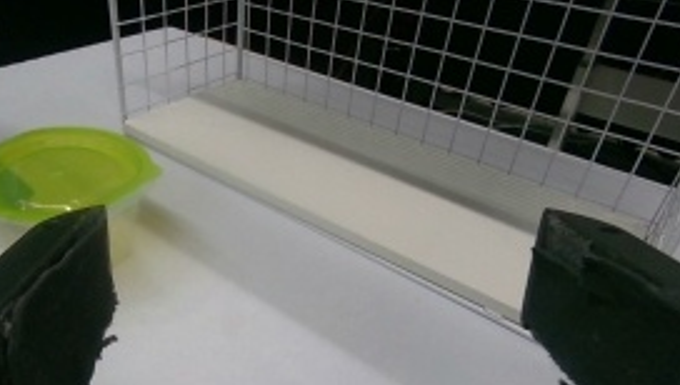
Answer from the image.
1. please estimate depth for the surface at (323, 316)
I'd estimate 0.309m.
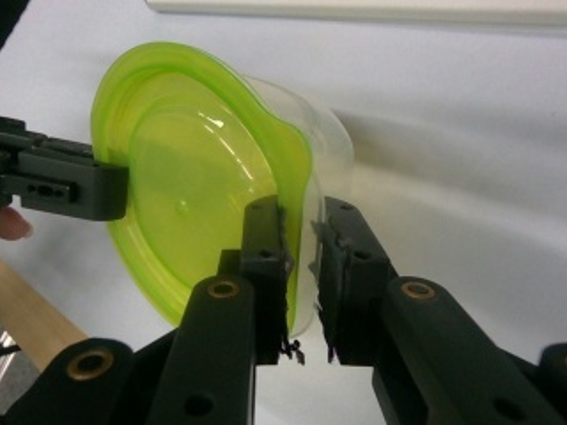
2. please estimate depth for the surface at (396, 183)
I'd estimate 0.178m.
